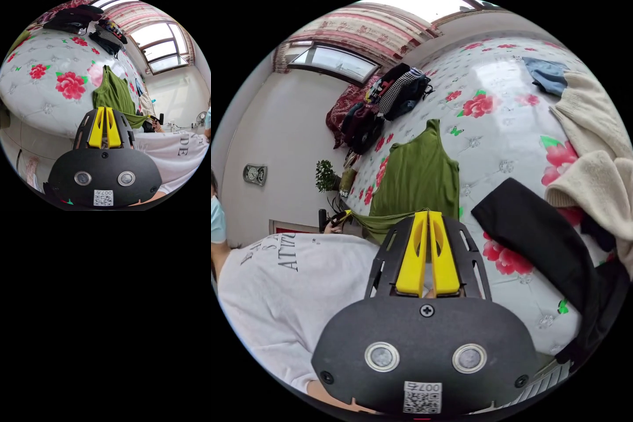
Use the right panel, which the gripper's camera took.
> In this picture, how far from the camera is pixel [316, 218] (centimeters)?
187.3 cm
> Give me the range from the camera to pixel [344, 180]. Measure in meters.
1.383 m
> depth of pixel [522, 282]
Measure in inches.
8.7 in
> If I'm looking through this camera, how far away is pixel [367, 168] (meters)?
1.104 m
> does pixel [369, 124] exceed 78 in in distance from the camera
No
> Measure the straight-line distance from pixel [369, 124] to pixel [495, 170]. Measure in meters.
1.307 m
